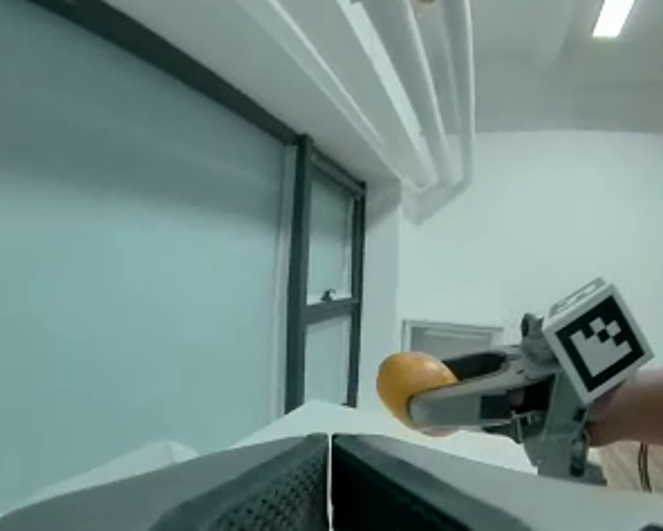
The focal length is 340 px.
i need the depth for the surface at column 88, row 124
(in millimetres) A rough figure will do.
Approximately 724 millimetres.
How far is the surface at column 339, row 299 from where the picture was taken? (in millimetres) A rough figure will do.
Approximately 2215 millimetres.
What's the distance to the surface at column 552, row 243 from the camera position? (in millimetres) A rough figure will do.
Approximately 2743 millimetres.
How far away from the viewer does the surface at column 59, row 229 sit? (in millimetres) A rough figure will do.
Approximately 679 millimetres.
600 millimetres — is the surface at column 164, row 249 closer than that to the camera? Answer yes or no.
No.
